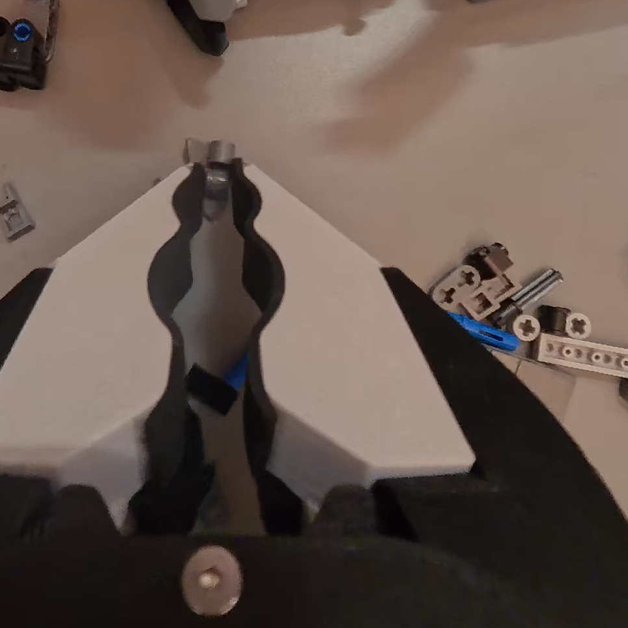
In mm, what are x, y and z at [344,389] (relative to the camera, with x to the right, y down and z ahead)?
(3, 9, 78)

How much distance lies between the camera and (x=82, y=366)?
0.073 meters

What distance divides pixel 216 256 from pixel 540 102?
0.355ft

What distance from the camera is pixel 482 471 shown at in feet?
0.238

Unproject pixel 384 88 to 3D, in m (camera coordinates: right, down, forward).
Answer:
(0.021, -0.070, 0.156)

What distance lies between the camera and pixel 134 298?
0.084m

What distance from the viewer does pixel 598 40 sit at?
0.539ft

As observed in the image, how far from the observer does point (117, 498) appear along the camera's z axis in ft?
0.241

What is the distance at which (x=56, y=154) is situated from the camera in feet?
0.471

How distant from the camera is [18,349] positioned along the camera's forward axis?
0.073m

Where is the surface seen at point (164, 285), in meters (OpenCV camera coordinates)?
(-0.028, -0.006, 0.093)

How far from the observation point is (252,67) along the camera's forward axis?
149mm

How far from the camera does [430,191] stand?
162mm
